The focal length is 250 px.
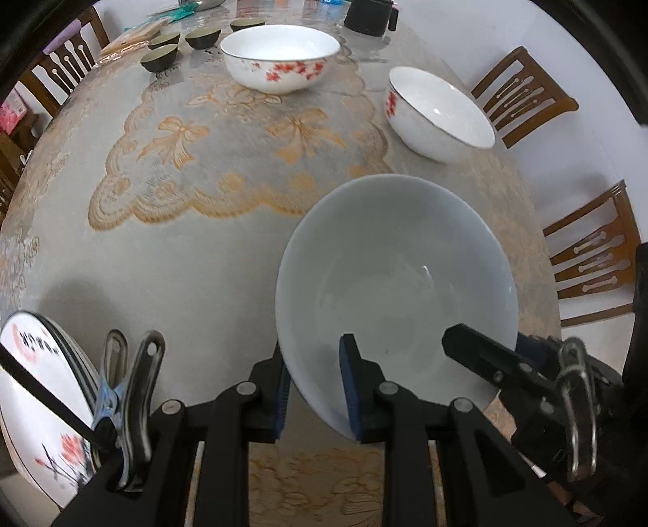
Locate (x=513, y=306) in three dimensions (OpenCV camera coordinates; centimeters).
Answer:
(10.8, 1.6, 10.2)

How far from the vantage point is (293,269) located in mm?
98

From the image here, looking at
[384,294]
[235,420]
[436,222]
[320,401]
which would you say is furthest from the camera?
[384,294]

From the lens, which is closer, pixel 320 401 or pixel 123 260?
pixel 320 401

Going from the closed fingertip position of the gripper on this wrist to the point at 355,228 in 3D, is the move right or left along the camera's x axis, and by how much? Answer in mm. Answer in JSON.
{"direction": "right", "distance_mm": 22}

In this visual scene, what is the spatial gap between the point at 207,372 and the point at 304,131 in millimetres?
224

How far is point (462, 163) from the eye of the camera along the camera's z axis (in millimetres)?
241

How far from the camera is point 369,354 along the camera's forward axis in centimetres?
13.9

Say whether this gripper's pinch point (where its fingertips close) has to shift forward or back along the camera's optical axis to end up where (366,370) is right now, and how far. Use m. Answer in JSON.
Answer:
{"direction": "back", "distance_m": 0.042}

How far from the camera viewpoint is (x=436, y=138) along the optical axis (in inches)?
6.68

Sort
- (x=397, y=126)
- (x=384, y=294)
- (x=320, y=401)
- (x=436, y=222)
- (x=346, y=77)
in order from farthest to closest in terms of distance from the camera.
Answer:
(x=346, y=77) > (x=397, y=126) > (x=384, y=294) > (x=436, y=222) > (x=320, y=401)

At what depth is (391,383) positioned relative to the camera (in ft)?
0.256

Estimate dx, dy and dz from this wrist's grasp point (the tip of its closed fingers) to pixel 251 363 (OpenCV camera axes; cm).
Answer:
(-4.1, 2.3, 2.5)

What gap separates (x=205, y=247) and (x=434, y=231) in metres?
0.155

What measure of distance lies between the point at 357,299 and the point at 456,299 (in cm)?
6.4

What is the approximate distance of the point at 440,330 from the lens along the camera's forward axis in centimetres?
14.0

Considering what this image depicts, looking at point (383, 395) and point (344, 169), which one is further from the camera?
point (344, 169)

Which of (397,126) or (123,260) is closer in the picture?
(123,260)

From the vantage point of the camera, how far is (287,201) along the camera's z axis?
18.9 centimetres

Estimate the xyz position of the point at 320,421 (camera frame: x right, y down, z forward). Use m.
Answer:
(0.005, 0.101, 0.152)

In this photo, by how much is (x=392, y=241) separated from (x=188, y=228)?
0.482 ft

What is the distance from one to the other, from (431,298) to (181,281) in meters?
0.171

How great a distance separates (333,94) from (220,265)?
0.776 feet

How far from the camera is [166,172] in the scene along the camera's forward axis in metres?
0.180

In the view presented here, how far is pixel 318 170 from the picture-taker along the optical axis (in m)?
0.201

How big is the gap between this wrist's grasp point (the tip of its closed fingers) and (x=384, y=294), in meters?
0.052

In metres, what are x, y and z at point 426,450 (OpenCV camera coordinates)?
(0.029, 0.045, 0.048)
